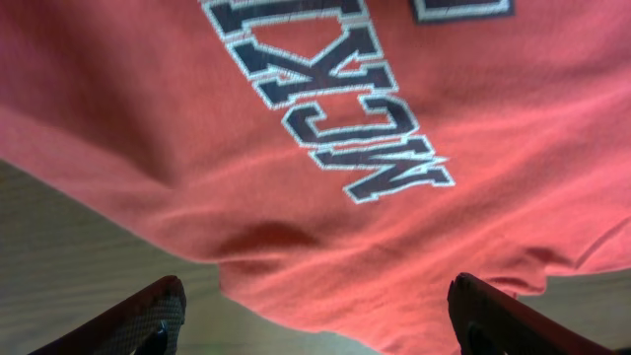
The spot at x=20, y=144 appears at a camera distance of 0.107 m.
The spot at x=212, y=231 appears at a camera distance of 0.136 m.
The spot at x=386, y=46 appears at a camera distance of 0.097 m.
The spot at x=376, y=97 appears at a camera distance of 0.107 m.
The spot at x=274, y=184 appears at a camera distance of 0.127 m.
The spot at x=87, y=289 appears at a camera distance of 0.166 m.
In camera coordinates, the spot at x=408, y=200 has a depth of 0.135 m.
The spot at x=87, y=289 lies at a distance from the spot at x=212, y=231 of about 0.089 m.
